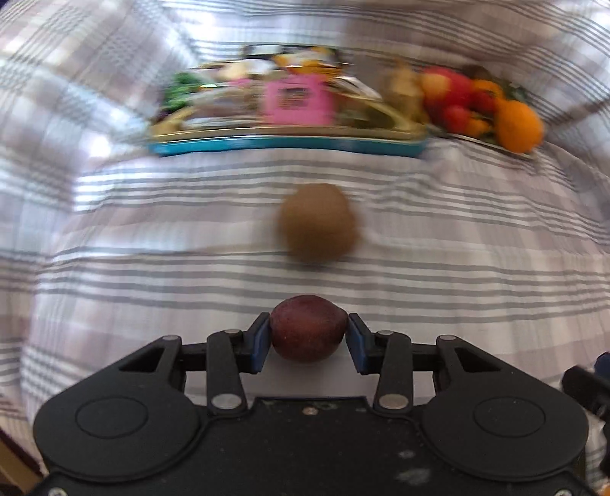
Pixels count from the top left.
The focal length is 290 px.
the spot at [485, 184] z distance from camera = 0.255 m
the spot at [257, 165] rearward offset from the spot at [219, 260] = 0.052 m
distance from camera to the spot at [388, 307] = 0.179 m
